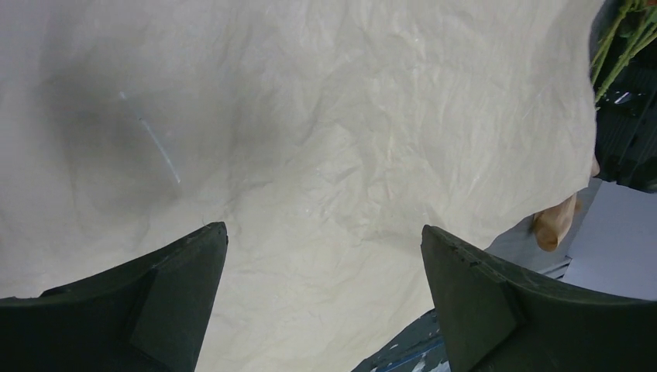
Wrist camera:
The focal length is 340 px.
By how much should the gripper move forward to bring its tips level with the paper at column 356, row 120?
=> 3.6 inches
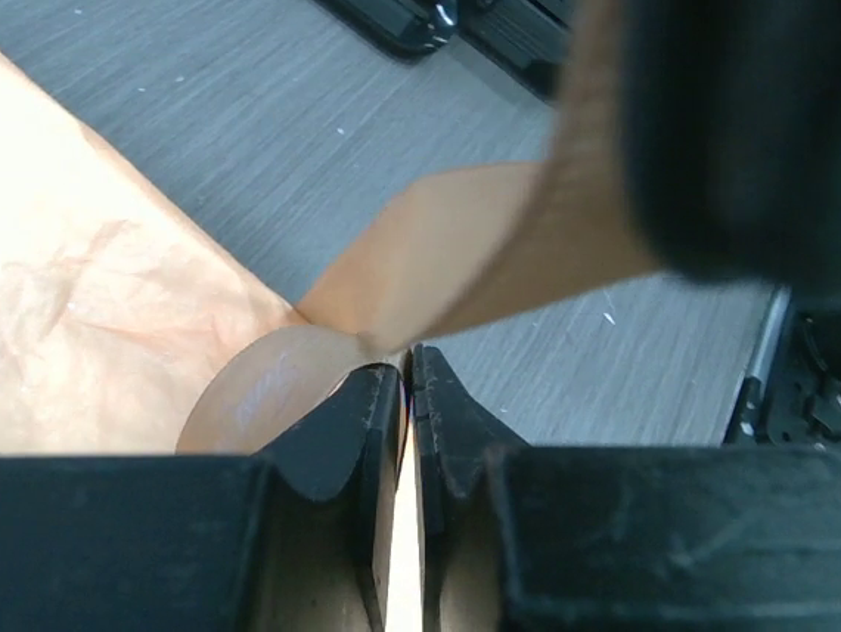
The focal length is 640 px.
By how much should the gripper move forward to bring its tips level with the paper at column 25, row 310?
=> 1.9 inches
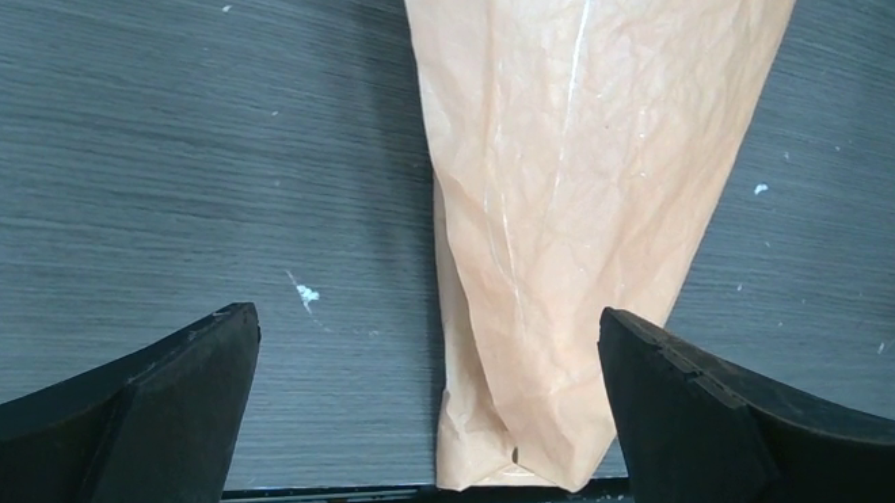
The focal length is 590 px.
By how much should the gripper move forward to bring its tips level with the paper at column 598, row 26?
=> 5.5 inches
